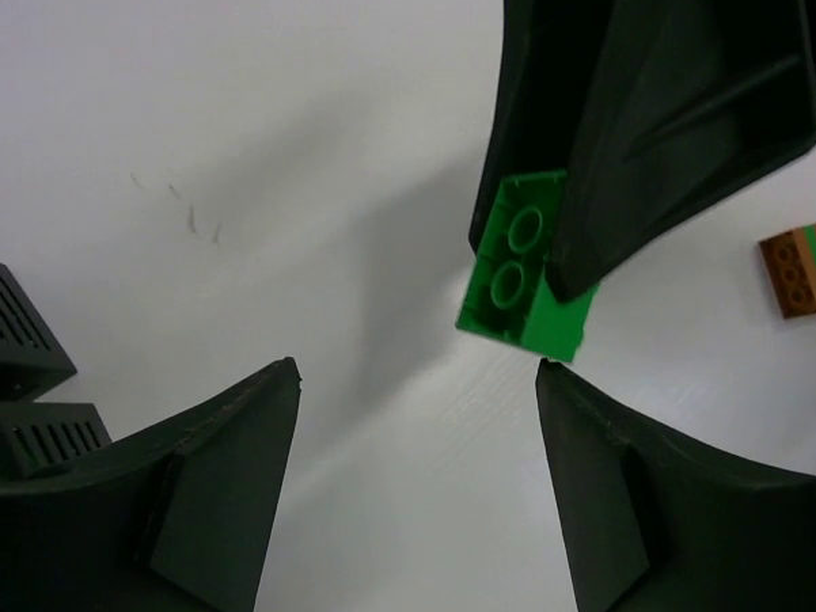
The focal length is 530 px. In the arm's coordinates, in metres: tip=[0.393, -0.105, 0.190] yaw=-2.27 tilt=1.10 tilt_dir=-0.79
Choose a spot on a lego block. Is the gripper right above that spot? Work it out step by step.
Lego block: at (812, 266)
Where the gripper would land: (378, 405)
Error right in the image ≈ 0.301 m
Error up in the image ≈ 0.094 m
Image right, in the arm's axes = (cos(yaw), sin(yaw)) = (cos(-2.27), sin(-2.27)) = (-0.644, -0.765)
Image up, in the arm's axes = (-sin(yaw), cos(yaw)) = (0.765, -0.644)
Move = error right × image right + error up × image up = 0.301 × (-0.644, -0.765) + 0.094 × (0.765, -0.644) = (-0.122, -0.291) m
Goal = tip + move = (0.393, -0.105) + (-0.122, -0.291) = (0.271, -0.396) m
Distance to move = √((-0.122)² + (-0.291)²) = 0.316 m
Lined up (within 0.02 m)? 0.316 ≥ 0.02, so no
